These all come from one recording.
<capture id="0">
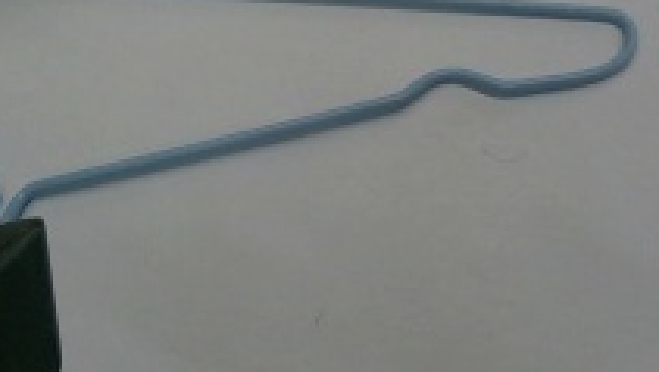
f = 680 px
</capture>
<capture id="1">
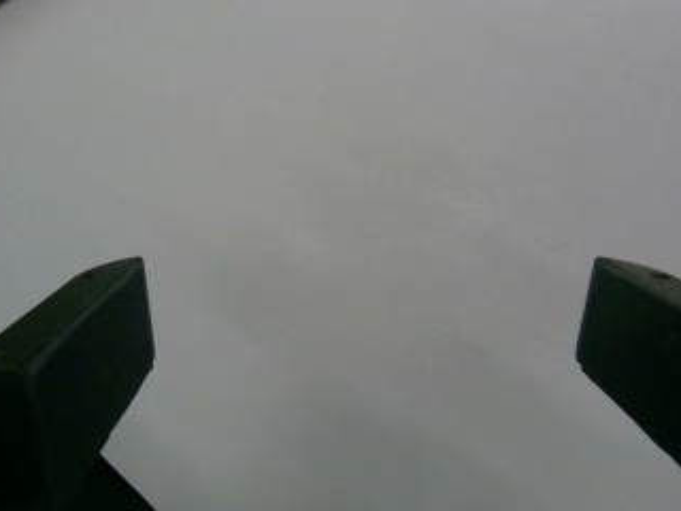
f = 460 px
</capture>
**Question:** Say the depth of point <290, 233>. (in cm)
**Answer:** 21.6 cm.

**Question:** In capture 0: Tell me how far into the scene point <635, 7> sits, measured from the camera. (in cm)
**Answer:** 25.2 cm.

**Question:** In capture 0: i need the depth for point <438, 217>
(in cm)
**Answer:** 20.9 cm.

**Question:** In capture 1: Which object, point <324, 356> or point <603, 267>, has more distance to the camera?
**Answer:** Point <324, 356>.

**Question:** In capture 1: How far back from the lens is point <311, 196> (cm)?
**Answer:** 22.5 cm.

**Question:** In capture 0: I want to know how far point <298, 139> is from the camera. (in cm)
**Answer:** 22.9 cm.

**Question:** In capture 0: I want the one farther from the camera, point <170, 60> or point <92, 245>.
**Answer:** Point <170, 60>.

